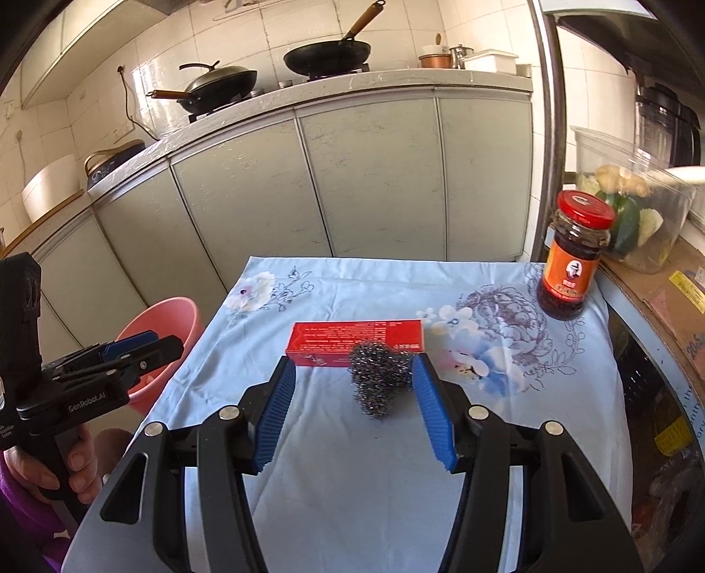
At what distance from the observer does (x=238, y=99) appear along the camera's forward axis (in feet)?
2.321

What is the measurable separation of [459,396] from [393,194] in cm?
76.9

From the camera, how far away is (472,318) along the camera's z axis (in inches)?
11.12

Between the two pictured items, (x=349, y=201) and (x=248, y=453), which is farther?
(x=349, y=201)

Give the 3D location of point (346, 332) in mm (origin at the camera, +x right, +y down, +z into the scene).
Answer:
(-6, 42, 271)

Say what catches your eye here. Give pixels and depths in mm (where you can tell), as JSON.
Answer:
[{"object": "red-lidded glass sauce jar", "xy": [572, 260]}, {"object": "grey steel-wool scouring ball", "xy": [378, 379], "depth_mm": 210}]

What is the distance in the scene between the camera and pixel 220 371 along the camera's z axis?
287 millimetres

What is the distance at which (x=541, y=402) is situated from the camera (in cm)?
18.9

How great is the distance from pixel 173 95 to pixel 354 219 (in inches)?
28.92

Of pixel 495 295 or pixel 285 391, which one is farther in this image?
pixel 495 295

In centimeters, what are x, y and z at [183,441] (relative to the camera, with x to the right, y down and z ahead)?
(-5.4, 4.8, 6.4)

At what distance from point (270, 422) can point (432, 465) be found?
161mm

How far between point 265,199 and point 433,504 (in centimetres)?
78.1

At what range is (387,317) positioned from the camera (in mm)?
309

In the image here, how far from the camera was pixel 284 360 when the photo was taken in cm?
11.5

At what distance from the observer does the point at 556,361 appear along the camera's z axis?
0.701 ft

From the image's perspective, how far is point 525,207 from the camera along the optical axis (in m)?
0.856

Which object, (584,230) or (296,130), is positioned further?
(296,130)
